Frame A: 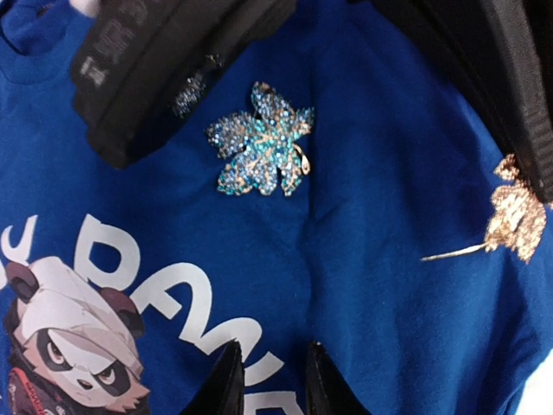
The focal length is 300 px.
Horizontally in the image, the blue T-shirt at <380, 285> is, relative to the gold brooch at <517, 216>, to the left.
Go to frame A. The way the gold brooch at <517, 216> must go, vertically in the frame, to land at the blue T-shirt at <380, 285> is down.
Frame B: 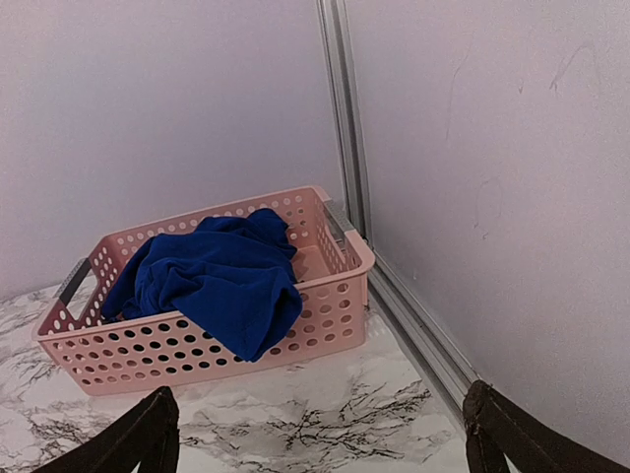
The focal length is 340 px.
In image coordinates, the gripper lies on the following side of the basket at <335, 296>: left.
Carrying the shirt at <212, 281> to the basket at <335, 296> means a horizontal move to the right in the frame.
